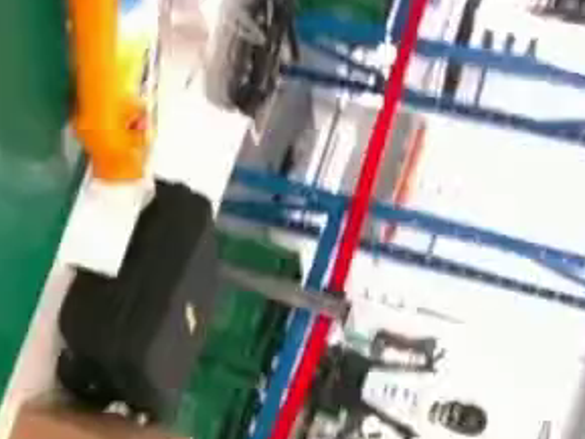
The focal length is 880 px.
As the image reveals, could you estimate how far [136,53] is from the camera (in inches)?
28.61

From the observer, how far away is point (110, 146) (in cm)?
78.9

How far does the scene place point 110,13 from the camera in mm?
689

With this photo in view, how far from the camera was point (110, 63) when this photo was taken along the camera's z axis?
72.0 cm

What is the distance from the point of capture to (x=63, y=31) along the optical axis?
729mm
